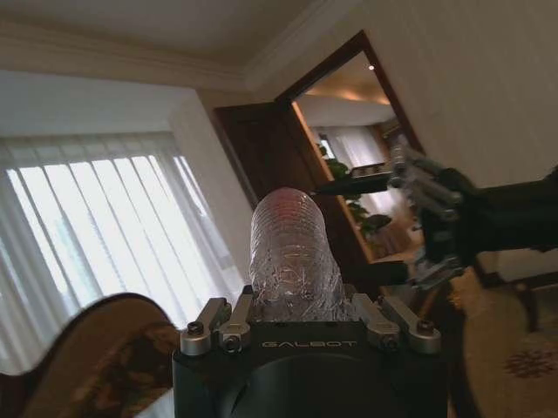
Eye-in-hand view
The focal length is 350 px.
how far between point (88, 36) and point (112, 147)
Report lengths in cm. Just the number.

78

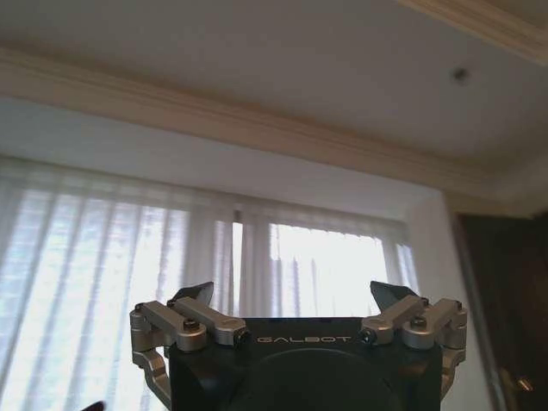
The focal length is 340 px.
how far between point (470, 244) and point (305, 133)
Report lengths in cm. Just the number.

116

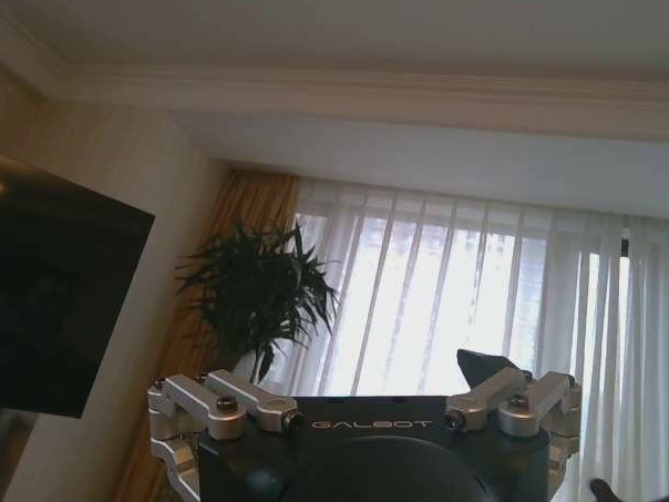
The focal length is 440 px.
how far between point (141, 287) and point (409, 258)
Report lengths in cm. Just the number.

154

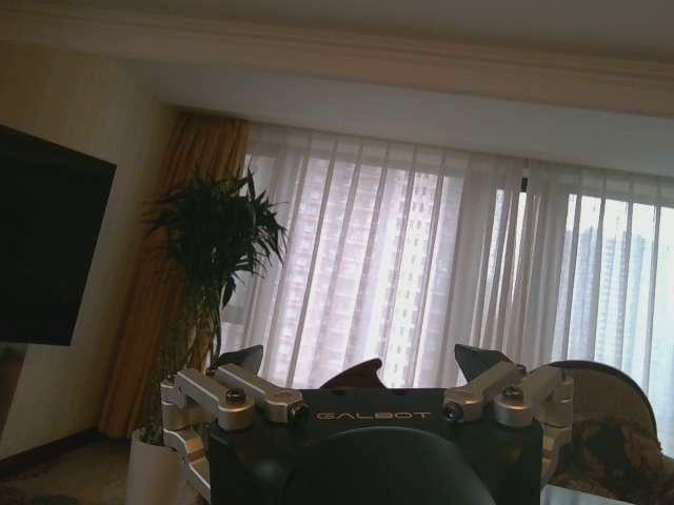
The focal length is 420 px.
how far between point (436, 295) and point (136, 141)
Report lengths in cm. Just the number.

215

